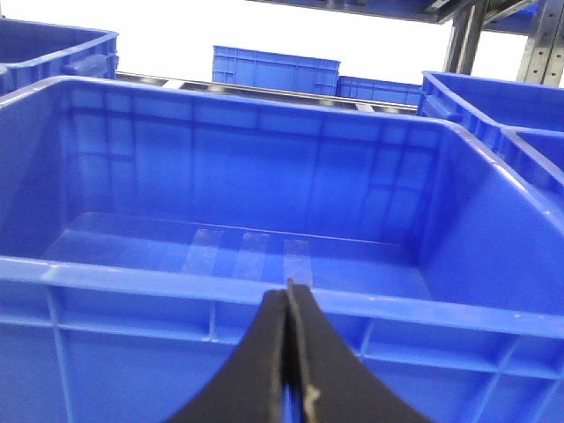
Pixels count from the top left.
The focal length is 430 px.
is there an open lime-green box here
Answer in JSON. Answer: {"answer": false}
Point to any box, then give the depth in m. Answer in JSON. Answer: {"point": [133, 276], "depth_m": 0.187}
